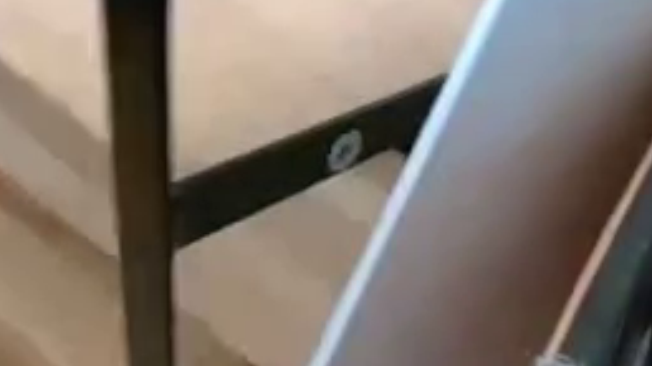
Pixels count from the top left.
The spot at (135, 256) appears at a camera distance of 123 mm.
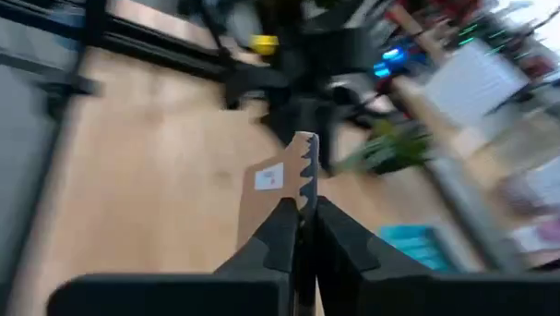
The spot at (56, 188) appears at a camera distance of 281 mm.
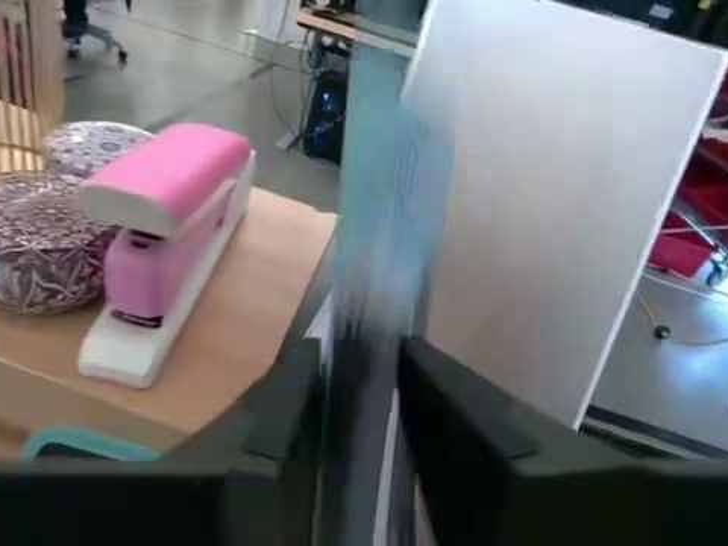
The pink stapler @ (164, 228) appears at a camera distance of 150 mm.
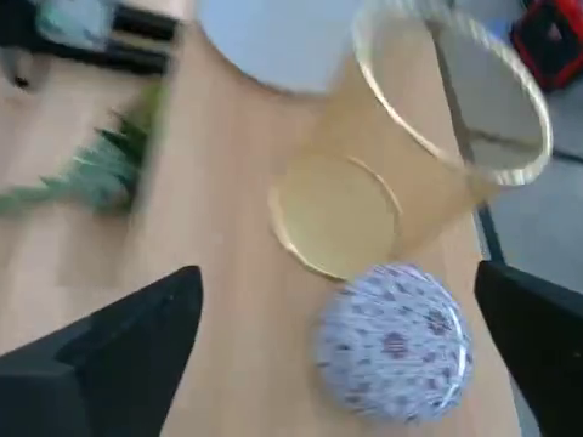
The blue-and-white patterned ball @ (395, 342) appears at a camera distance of 146 mm.
